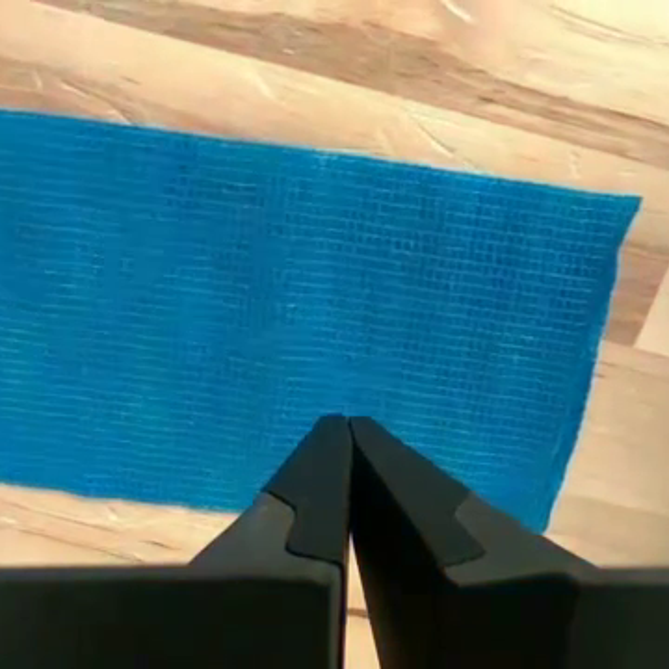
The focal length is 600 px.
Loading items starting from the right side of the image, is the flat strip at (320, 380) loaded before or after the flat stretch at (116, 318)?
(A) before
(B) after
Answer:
(A) before
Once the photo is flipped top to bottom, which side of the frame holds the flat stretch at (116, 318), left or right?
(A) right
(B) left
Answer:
(B) left
